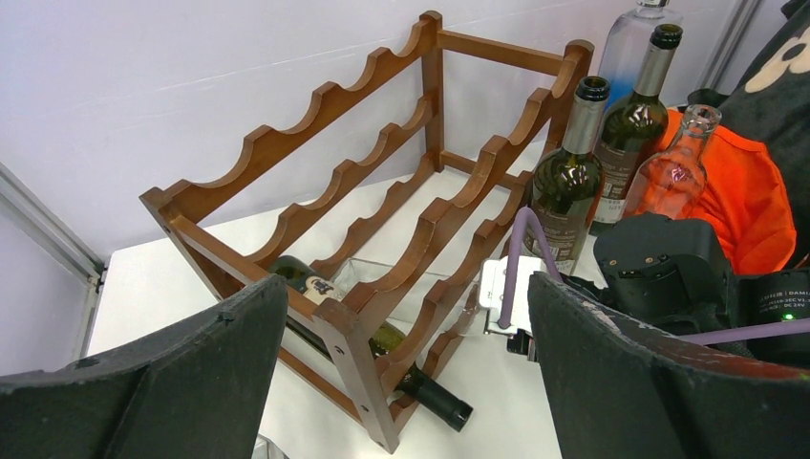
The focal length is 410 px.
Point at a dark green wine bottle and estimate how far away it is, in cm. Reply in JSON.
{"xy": [566, 181], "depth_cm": 42.1}
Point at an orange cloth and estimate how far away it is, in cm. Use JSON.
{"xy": [743, 205], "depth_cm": 53.9}
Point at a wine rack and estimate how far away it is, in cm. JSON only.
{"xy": [344, 320], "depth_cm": 25.1}
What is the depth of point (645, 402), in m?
0.08
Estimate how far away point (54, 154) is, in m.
0.55
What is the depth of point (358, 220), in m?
0.62
